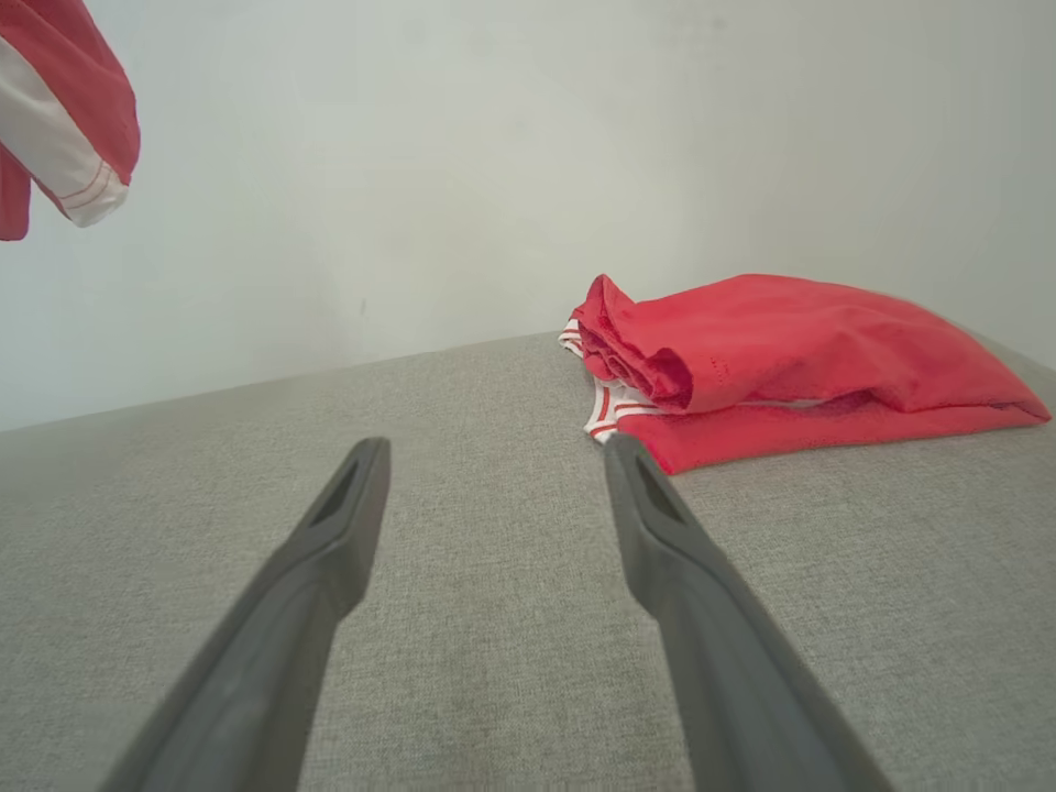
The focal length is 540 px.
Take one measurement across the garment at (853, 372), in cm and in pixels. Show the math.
Physical size ≈ 20.9 cm
Edges: (592, 374), (1010, 371)
Size in the image = √((1010 − 592)² + (374 − 371)²) = 418 px
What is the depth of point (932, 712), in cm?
15.5
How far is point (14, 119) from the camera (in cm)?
21.9
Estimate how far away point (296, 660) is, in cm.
6.6
